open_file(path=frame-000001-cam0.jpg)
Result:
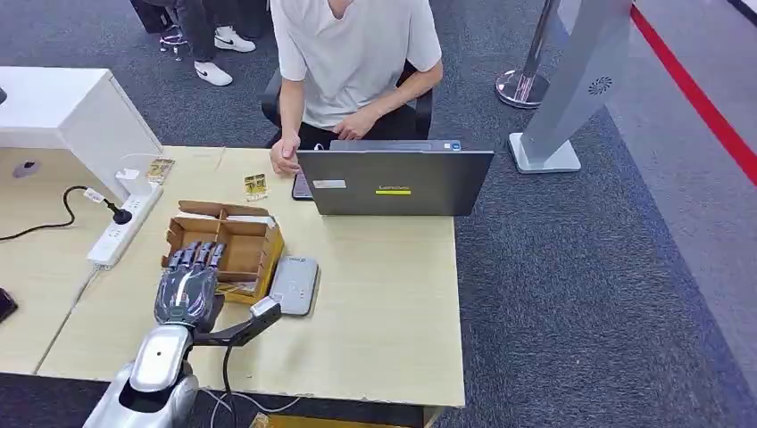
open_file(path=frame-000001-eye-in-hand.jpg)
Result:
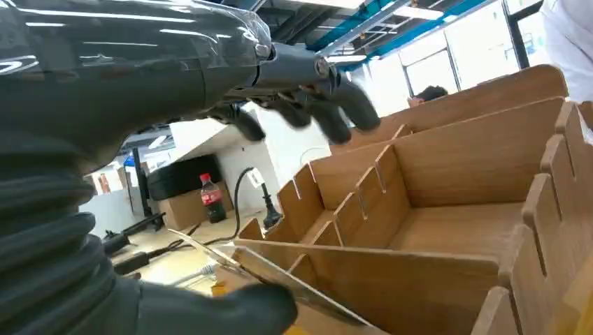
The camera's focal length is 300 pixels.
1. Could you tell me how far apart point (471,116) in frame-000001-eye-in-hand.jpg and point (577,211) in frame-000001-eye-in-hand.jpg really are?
Somewhere around 9.2 cm.
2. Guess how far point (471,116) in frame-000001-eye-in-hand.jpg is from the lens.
It's roughly 19.6 cm from the lens.
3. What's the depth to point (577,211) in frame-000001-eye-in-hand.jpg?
Roughly 12.1 cm.
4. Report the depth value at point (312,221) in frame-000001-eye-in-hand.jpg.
I'd say 29.6 cm.
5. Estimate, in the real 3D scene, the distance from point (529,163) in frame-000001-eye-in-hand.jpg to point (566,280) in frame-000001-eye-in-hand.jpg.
Straight line: 7.6 cm.
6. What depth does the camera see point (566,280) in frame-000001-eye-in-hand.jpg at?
Around 11.0 cm.
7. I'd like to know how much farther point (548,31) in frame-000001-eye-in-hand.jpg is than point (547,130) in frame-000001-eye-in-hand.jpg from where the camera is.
My estimate is 43.9 cm.
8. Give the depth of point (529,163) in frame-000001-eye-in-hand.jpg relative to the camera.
16.4 cm or so.
